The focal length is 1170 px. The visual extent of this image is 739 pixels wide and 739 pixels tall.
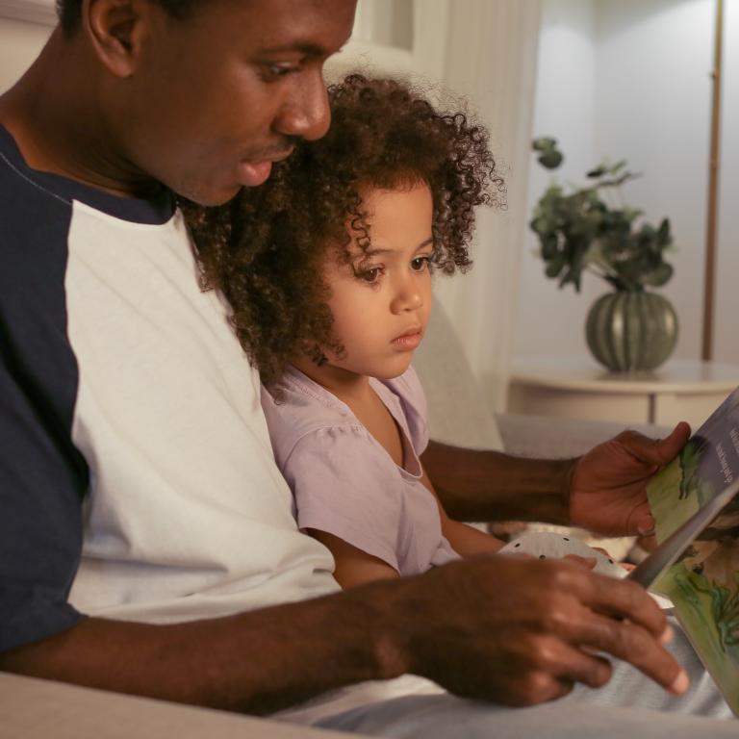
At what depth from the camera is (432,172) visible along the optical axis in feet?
4.11

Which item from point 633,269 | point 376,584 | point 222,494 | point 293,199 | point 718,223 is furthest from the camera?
point 718,223

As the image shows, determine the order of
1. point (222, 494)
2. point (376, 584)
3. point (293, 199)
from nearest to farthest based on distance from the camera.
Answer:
point (376, 584), point (222, 494), point (293, 199)

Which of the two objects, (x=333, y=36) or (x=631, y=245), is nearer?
(x=333, y=36)

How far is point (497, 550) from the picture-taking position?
1.36 metres

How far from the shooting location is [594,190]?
2.78m

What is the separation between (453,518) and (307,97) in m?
0.69

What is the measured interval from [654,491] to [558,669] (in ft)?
1.55

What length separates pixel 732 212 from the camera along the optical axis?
4316 mm

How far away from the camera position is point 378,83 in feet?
4.28

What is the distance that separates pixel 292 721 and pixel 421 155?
61 cm

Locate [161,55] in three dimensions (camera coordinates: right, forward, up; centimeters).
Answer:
(-15, 86, 23)

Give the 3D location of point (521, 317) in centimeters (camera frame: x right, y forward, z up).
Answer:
(56, 435, 19)

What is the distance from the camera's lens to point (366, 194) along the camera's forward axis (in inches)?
46.5

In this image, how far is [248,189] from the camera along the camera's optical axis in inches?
45.3

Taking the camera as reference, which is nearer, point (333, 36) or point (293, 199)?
point (333, 36)

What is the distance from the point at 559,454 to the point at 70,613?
1119mm

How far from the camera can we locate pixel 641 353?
2750 millimetres

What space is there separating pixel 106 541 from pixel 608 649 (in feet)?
1.23

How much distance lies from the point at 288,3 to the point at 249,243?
1.08 feet

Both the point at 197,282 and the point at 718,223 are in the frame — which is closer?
the point at 197,282

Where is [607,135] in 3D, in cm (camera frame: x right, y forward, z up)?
(94, 461, 92)

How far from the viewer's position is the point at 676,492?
1.07 metres
